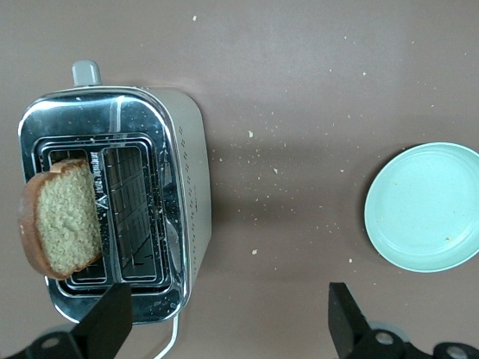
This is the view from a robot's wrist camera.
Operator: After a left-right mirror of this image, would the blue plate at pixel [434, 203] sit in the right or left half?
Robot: left
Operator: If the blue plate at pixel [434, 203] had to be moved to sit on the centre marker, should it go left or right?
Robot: left
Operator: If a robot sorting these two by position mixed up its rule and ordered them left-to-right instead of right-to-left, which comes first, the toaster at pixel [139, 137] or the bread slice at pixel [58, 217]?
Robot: the bread slice
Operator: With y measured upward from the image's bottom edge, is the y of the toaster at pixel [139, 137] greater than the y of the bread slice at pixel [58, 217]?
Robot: yes
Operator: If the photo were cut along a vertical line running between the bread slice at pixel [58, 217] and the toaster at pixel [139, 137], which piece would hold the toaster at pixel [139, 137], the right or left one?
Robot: right
